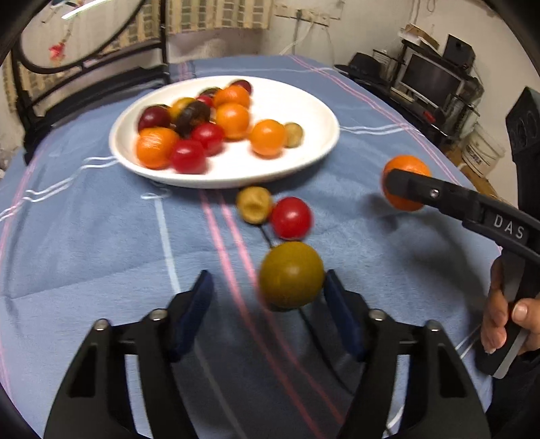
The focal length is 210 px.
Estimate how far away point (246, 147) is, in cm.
20.0
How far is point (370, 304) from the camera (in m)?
0.12
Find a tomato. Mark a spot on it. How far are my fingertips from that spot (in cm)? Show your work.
Where the fingertips would meet: at (266, 276), depth: about 13.1 cm
Tomato: at (291, 218), depth: about 13.5 cm
Ahead = object depth - fingertip depth = 13.5 - 13.1 = 0.4 cm
Right of the fingertips: about 1.6 cm
Down from the fingertips: about -3.7 cm
Total distance = sqrt(ahead^2 + right^2 + down^2) = sqrt(0.4^2 + 1.6^2 + (-3.7)^2) = 4.1 cm
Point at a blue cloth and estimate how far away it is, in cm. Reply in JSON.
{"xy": [94, 241], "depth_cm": 12.8}
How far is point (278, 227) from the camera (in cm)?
13.7
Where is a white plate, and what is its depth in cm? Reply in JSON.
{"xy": [235, 168], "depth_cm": 18.0}
